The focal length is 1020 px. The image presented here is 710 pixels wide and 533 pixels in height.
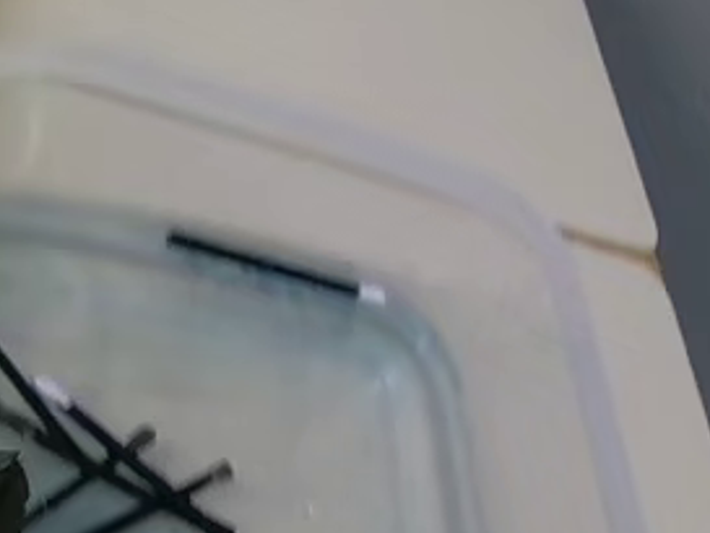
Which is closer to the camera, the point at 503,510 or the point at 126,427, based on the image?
the point at 126,427

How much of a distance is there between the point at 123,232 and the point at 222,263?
0.082 feet

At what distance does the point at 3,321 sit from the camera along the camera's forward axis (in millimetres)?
197

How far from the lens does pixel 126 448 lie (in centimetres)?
19.8

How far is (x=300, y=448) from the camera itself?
0.22 meters

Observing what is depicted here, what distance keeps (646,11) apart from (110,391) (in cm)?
34.9

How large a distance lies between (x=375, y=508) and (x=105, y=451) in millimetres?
62

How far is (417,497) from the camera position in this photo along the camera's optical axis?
0.23 m

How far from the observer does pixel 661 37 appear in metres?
0.46

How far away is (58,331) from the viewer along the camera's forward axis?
0.20 m

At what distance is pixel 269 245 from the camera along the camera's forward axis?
250 millimetres

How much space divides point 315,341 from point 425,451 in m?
0.04

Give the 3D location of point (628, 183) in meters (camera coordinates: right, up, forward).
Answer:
(0.104, 0.031, 0.395)

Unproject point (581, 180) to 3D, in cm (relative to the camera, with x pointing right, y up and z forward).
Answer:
(8.2, 3.0, 37.7)

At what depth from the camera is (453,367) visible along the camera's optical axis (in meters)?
0.26
